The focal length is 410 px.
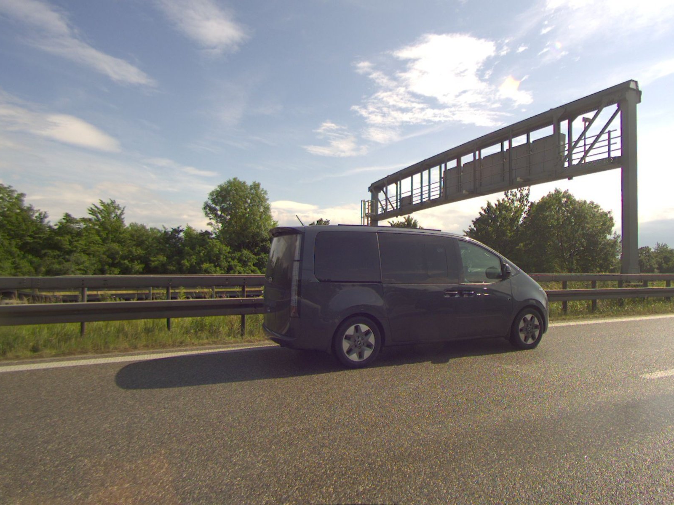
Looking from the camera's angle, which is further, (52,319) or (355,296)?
(52,319)

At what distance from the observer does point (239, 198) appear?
34.1m

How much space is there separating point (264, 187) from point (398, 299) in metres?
31.3

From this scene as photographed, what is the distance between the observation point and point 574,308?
40.7ft

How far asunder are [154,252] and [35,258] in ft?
24.4

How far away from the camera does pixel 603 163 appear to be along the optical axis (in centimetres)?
1530

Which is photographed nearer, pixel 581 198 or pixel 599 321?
pixel 599 321

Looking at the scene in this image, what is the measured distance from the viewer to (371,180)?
33057mm

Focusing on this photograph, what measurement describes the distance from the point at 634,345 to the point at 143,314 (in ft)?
27.8

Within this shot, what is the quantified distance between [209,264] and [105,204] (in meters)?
16.8

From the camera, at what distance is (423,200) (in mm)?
26032

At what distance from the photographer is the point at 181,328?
8.17 m

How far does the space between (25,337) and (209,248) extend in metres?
25.2

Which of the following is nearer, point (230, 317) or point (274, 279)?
point (274, 279)

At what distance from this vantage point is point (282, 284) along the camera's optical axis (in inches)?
212

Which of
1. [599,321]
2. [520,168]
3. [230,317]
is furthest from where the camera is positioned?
[520,168]

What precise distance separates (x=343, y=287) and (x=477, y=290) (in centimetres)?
241

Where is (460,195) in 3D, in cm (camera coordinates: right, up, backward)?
(712, 315, -2348)

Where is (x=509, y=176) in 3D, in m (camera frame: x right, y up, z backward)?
(8.27, 3.49, -19.41)

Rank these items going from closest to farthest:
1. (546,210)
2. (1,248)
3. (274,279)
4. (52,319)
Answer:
(274,279) < (52,319) < (1,248) < (546,210)

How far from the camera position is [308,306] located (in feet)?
17.8

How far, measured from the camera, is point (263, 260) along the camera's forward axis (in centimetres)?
547

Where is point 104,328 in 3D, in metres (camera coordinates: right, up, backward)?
(-4.06, -1.28, -7.53)
